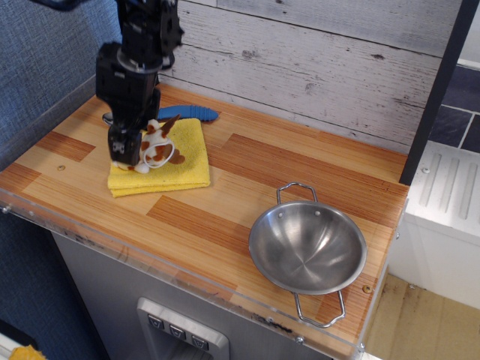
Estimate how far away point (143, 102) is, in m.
0.422
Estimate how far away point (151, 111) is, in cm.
48.5
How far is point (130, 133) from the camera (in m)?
0.421
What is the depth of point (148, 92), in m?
0.426
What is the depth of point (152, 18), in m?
0.385
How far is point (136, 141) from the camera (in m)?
0.422
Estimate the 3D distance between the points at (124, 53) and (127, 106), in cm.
5.1
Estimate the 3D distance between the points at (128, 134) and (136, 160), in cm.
4.0
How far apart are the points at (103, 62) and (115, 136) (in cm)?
6.7
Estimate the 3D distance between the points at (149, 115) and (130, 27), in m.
0.129
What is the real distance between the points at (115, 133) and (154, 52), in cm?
8.3
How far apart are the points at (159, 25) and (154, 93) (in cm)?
11.8
